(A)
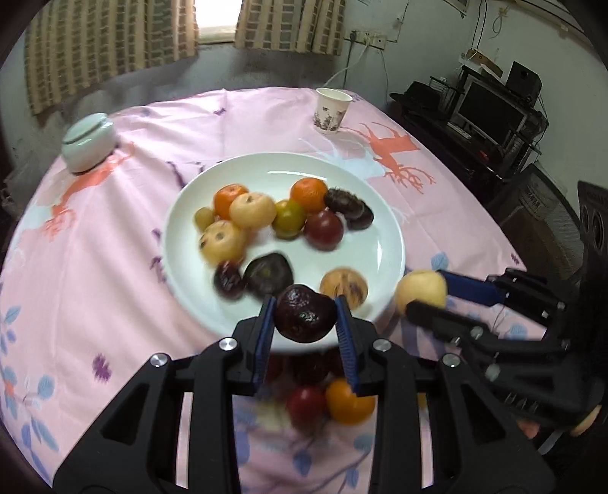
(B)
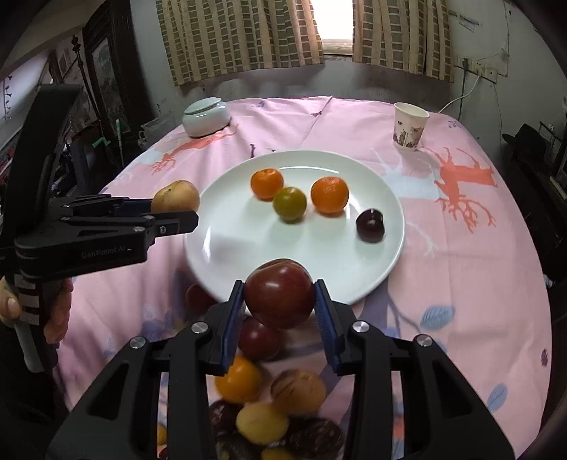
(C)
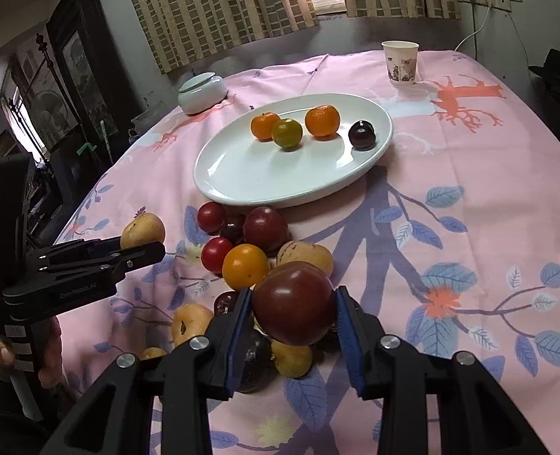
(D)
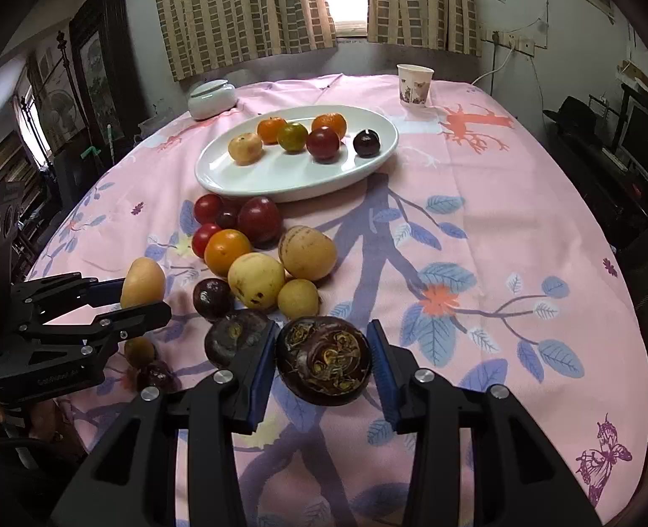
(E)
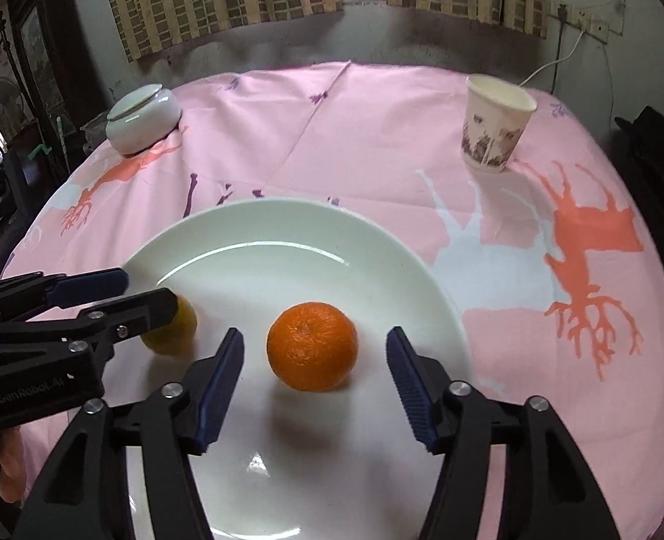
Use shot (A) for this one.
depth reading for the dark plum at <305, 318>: 10.7 cm.
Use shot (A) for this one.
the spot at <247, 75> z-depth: 85.5 cm.
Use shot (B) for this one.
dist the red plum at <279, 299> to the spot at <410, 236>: 20.0 cm.
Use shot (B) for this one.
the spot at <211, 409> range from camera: 12.3 cm.
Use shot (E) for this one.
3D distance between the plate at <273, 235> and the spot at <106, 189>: 31.9 cm.
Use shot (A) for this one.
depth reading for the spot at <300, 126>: 43.4 cm.
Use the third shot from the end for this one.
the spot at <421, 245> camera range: 18.2 cm.
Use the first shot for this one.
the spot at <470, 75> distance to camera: 88.9 cm.
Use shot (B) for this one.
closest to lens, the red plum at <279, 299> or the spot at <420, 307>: The red plum at <279, 299>.
